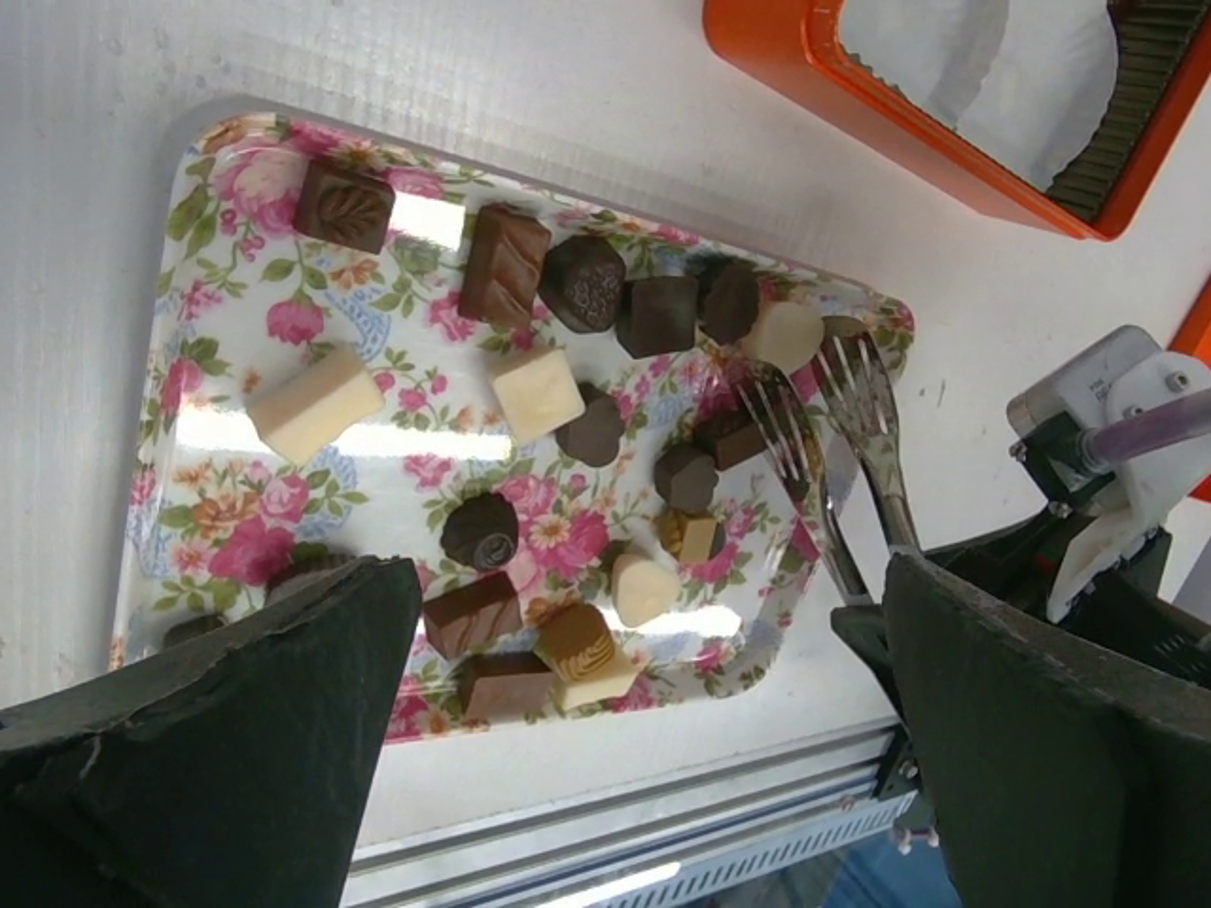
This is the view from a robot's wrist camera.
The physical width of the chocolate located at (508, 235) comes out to 2 centimeters.
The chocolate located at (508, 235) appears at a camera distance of 25 centimeters.
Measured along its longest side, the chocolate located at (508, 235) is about 3 centimeters.
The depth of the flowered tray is 24 centimeters.
